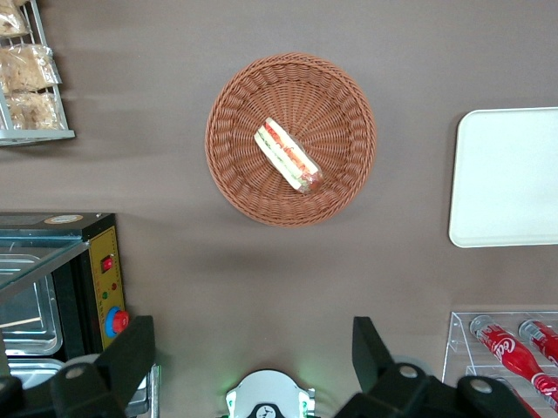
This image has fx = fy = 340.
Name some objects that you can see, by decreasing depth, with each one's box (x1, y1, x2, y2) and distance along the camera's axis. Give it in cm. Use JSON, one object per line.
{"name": "clear plastic bin", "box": [442, 311, 558, 418], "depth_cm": 74.7}
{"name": "white rectangular tray", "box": [449, 107, 558, 247], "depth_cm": 65.3}
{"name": "red soda bottle", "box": [470, 315, 558, 401], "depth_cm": 61.3}
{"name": "metal tray", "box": [9, 359, 64, 389], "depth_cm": 61.1}
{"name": "brown wicker basket", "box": [206, 53, 376, 226], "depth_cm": 60.2}
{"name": "metal tray", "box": [0, 255, 62, 356], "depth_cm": 59.8}
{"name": "packaged bread", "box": [6, 92, 65, 130], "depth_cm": 57.0}
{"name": "black yellow toaster oven", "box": [0, 212, 129, 361], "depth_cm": 56.5}
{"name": "packaged bread", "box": [0, 44, 61, 91], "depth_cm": 55.6}
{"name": "packaged bread", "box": [254, 118, 323, 194], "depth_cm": 55.1}
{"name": "gray wire rack", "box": [0, 0, 75, 146], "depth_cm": 47.1}

